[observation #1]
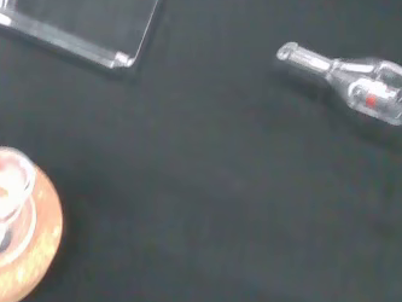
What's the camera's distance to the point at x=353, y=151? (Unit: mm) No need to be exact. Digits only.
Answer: 497
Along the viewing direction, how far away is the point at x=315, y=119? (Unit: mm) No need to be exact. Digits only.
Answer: 497
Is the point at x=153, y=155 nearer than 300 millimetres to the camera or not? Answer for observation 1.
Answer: No.
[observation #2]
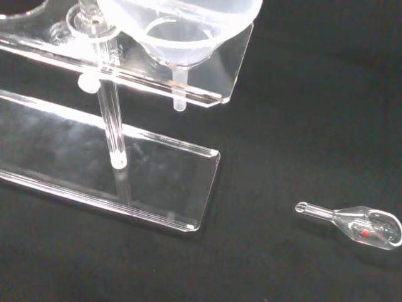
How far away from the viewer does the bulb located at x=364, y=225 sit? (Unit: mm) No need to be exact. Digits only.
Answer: 386
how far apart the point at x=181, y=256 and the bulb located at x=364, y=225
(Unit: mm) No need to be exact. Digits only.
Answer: 184
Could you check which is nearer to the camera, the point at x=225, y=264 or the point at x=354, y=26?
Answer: point at x=225, y=264
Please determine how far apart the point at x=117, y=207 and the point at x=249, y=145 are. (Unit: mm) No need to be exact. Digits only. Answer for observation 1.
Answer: 98
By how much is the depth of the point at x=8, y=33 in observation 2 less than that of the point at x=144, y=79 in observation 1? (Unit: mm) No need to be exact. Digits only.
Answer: 226
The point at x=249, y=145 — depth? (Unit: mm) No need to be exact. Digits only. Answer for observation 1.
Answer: 473
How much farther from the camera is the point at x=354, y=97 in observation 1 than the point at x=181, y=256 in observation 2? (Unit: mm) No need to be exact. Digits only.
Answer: 145
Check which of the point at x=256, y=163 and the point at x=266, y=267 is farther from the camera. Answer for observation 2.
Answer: point at x=256, y=163
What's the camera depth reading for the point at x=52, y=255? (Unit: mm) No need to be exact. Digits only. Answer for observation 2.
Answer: 353
